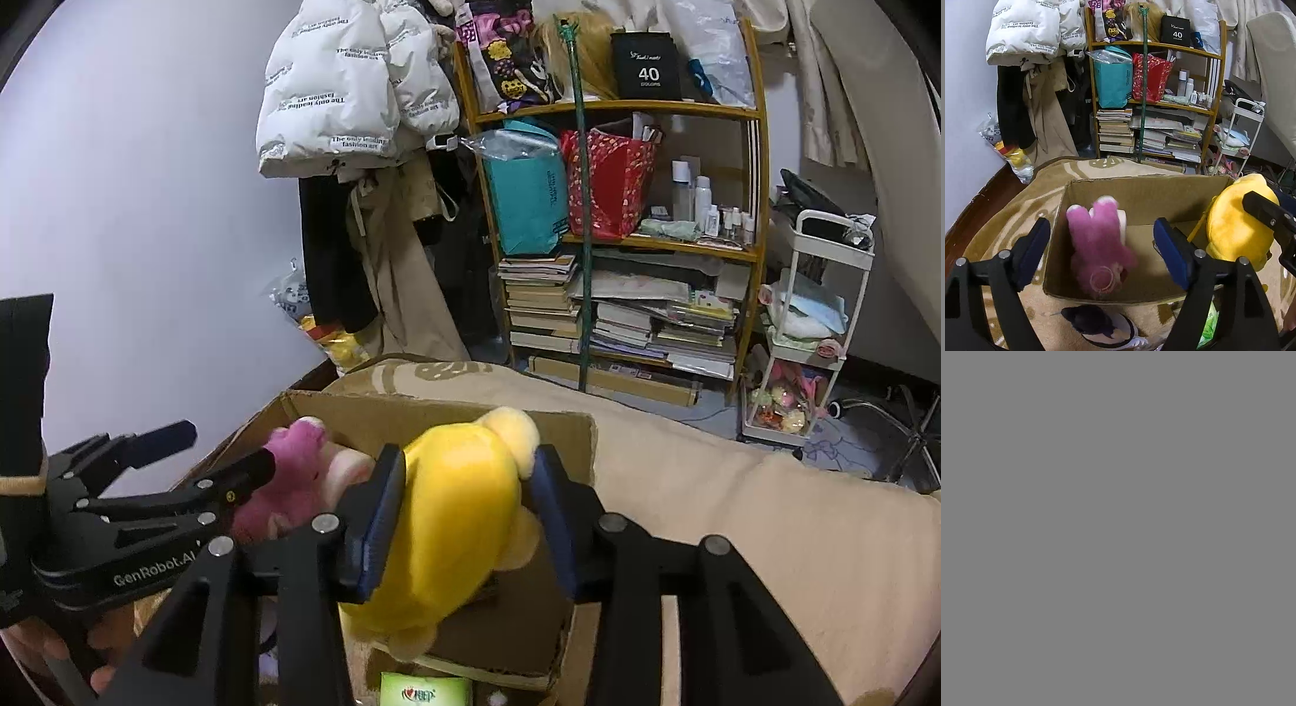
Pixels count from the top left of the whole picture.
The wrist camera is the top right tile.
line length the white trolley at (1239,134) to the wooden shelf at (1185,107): 34.9 cm
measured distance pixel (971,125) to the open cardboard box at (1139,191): 96.3 cm
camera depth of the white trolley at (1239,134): 73.2 cm
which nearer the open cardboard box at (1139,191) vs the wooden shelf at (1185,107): The open cardboard box
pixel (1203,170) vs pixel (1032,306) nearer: Pixel (1032,306)
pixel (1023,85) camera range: 61.5 cm
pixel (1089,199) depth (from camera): 22.4 cm
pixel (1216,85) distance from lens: 76.4 cm
